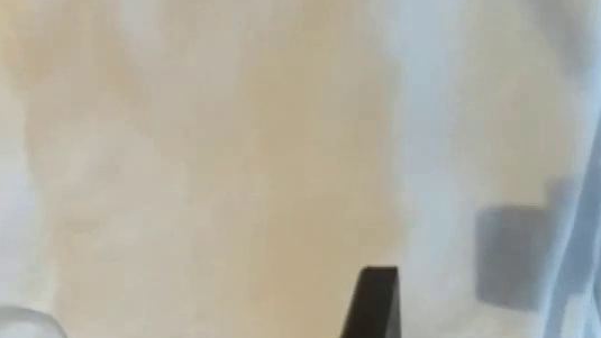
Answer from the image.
Measured in 3D, the distance from the spot at pixel column 342, row 180 to the spot at pixel column 258, row 55 is 3.5 centimetres.
Relative to the camera, the spot at pixel column 342, row 180 sits at a depth of 19.9 centimetres.
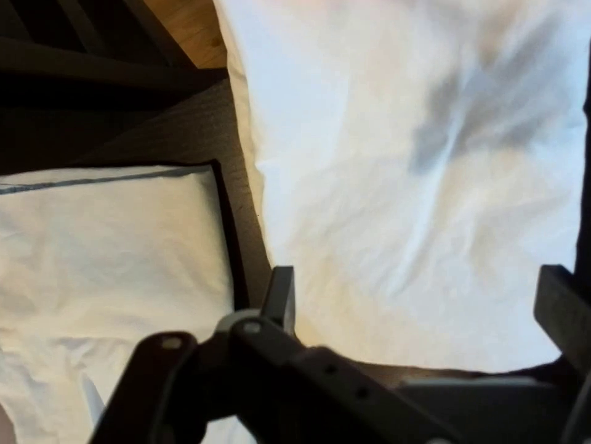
Measured in 3D, the distance from the spot at pixel column 499, row 387 to the spot at pixel column 306, row 161 is 16.6 centimetres.
Relative to the camera, the spot at pixel column 326, row 289 sits at a depth of 25.8 centimetres.
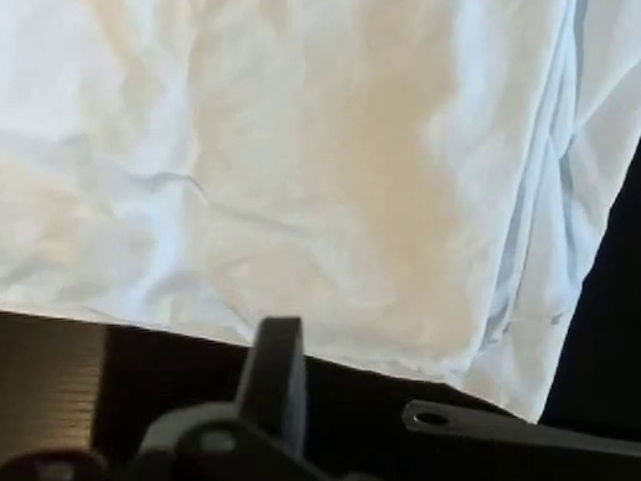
Measured in 3D, the distance from the spot at pixel column 300, row 295 to the spot at pixel column 587, row 103 is 15.9 centimetres.
Relative to the camera, the spot at pixel column 237, row 8 sits at a depth of 37.0 centimetres.
